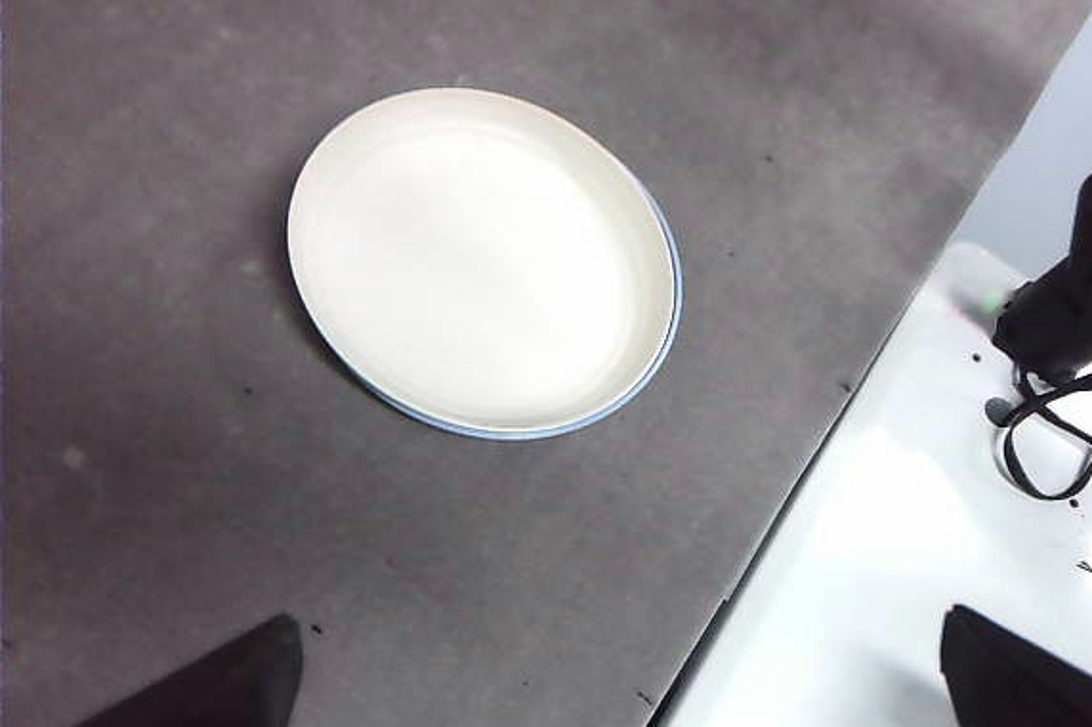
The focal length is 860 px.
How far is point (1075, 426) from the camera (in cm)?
54.8
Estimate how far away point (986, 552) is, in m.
0.500
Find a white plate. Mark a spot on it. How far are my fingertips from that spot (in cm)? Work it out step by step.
Where the fingertips would meet: at (632, 634), depth: about 12.3 cm
White plate: at (478, 256), depth: about 48.3 cm
Ahead = object depth - fingertip depth = 48.3 - 12.3 = 36.0 cm
Right of the fingertips: about -8.3 cm
Down from the fingertips: about -12.4 cm
Distance = sqrt(ahead^2 + right^2 + down^2) = sqrt(36.0^2 + (-8.3)^2 + (-12.4)^2) = 39.0 cm
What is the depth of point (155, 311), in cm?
43.2
